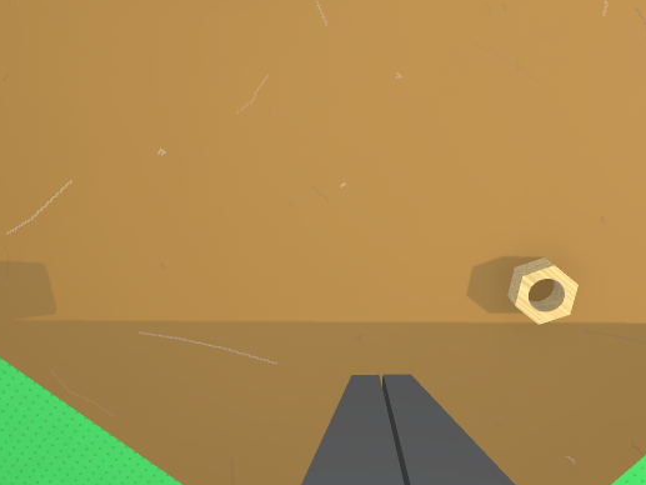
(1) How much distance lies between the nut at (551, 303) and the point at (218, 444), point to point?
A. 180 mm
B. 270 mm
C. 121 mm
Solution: C
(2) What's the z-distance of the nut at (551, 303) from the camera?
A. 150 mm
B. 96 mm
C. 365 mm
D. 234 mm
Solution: A
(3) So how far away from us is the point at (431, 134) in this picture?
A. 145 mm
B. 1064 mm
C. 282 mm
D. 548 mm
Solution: A
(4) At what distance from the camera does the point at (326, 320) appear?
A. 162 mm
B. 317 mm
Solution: A
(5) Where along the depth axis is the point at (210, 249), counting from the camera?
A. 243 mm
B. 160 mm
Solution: B
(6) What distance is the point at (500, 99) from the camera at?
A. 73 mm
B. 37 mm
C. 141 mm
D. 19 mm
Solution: C
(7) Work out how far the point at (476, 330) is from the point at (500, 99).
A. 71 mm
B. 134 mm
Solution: A
